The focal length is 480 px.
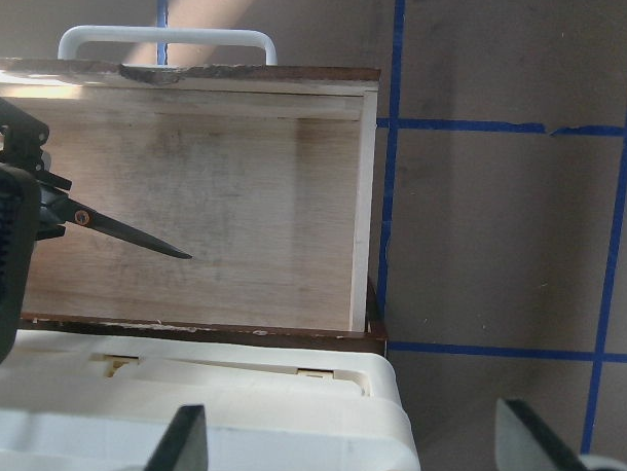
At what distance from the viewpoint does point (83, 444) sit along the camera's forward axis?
8.43 inches

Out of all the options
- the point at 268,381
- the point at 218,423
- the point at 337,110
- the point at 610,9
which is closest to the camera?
the point at 218,423

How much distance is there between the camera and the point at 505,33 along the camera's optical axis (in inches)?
18.46

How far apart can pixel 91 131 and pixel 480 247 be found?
0.385m

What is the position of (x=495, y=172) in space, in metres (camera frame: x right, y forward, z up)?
(0.186, 0.487, 0.064)

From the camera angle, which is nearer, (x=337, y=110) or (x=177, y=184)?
(x=337, y=110)

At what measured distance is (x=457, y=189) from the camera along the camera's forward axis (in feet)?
1.613

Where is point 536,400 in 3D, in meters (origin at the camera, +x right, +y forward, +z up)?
(0.241, 0.516, -0.179)

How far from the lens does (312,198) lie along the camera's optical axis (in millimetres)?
386

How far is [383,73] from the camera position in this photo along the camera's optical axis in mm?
481

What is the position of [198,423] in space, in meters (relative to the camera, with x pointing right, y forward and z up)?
(-0.033, 0.136, -0.054)

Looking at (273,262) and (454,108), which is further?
(454,108)

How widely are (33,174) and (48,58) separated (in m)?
0.274

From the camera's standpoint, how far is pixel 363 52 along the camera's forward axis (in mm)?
480

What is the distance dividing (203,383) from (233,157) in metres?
0.195

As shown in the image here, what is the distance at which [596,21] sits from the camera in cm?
46.2

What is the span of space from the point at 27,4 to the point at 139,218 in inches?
11.50

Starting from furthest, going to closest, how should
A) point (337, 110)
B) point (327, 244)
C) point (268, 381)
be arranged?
1. point (327, 244)
2. point (337, 110)
3. point (268, 381)

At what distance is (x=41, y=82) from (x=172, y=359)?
22.4cm

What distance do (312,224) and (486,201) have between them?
20.9 cm

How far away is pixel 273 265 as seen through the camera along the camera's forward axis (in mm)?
389

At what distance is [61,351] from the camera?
11.21 inches

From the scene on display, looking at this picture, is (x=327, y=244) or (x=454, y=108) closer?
(x=327, y=244)
